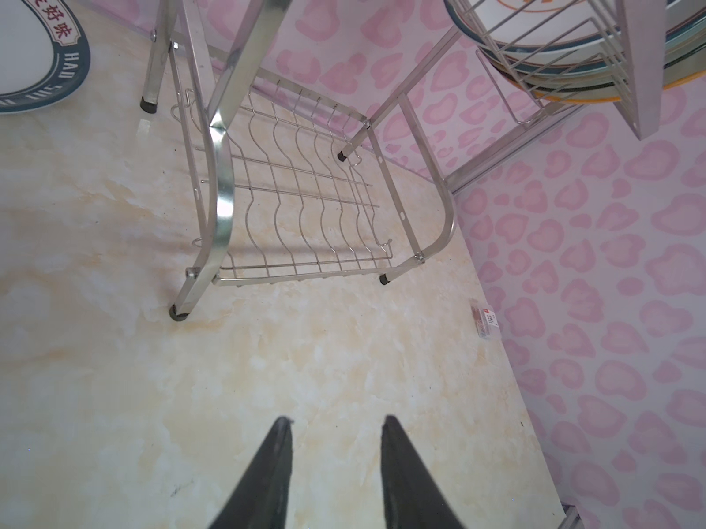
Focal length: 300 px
1. In which lateral direction, left or right, does the dish rack at (273, 180) sit relative to the gripper?
left
2. In which lateral direction, left or right, does the navy-rimmed lettered plate at (6, 52) sit relative to the gripper?
left
3. How far is the navy-rimmed lettered plate at (6, 52) beyond where the jaws currently end, along the gripper axis in inches? A rough figure will do. Say it as you would aloud.
ten inches
4. Tell me the distance from the camera to the dish rack at (273, 180). Use inches. A rough figure will do. Say it as you would aloud.
sixteen inches
